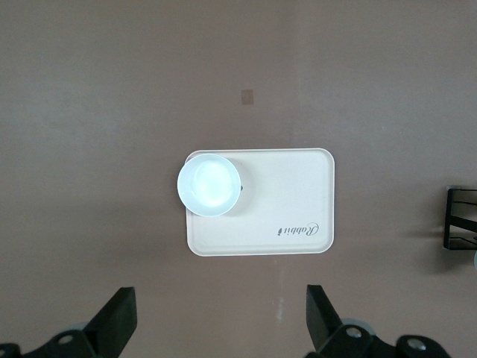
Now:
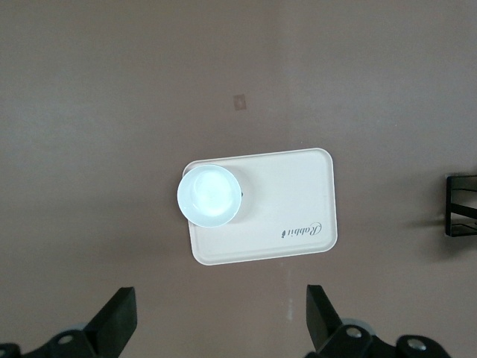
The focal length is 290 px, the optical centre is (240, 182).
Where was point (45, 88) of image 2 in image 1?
[59, 67]
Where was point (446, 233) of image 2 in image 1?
[444, 245]
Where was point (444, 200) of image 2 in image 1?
[444, 212]
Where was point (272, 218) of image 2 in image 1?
[269, 215]
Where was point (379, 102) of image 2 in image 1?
[385, 108]
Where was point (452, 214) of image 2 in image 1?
[452, 226]
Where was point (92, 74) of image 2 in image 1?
[106, 57]
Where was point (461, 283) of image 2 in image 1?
[456, 299]
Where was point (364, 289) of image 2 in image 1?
[356, 295]
